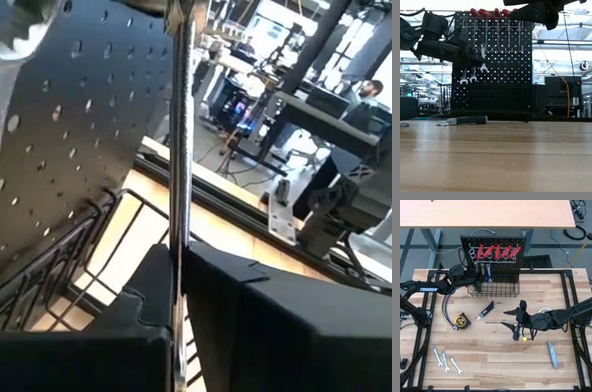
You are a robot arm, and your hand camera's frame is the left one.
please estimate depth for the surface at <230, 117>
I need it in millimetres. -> 3713mm
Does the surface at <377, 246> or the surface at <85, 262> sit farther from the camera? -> the surface at <377, 246>
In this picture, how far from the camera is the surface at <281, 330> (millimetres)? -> 52mm
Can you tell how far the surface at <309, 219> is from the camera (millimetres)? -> 630mm
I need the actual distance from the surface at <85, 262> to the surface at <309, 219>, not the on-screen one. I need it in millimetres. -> 433mm
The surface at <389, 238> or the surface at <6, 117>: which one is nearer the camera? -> the surface at <6, 117>
